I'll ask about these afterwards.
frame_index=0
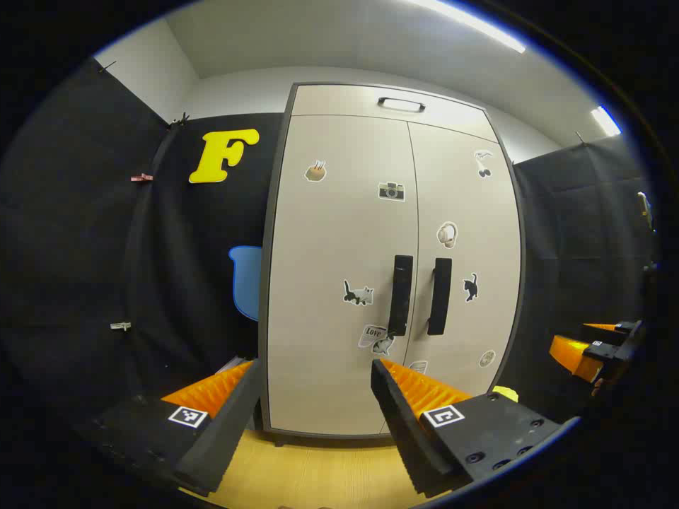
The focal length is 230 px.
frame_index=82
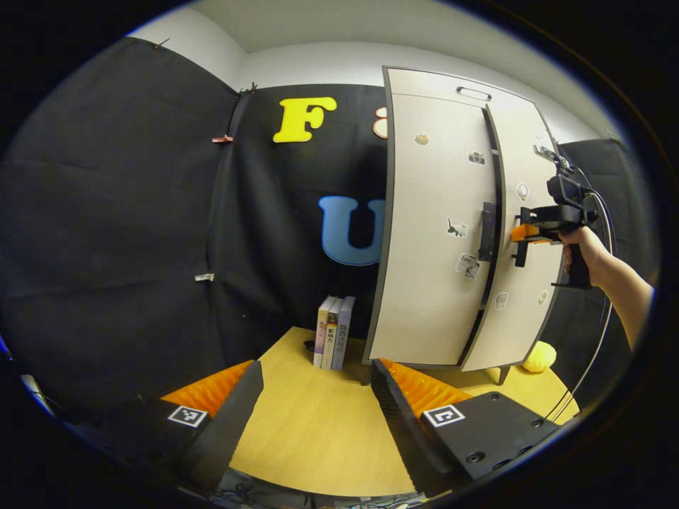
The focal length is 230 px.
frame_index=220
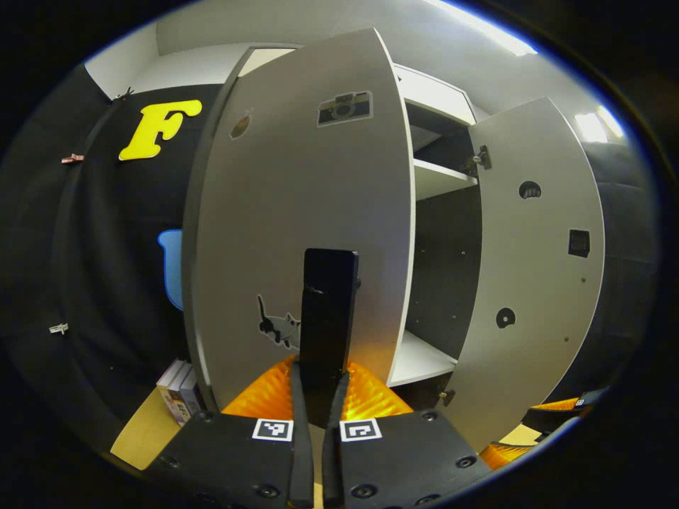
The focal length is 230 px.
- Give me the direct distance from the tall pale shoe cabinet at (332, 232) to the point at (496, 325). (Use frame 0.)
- 40 cm
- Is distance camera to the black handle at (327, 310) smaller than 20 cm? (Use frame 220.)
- yes
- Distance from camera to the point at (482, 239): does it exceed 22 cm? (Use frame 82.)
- yes
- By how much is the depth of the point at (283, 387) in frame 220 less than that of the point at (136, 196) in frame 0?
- 54 cm
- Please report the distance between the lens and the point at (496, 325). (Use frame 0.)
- 37 cm
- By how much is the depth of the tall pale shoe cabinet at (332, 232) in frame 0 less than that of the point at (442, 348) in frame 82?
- 13 cm
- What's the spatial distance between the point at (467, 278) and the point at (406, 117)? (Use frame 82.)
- 47 cm
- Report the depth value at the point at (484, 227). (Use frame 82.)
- 42 cm
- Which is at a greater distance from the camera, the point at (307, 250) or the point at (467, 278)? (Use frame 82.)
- the point at (307, 250)
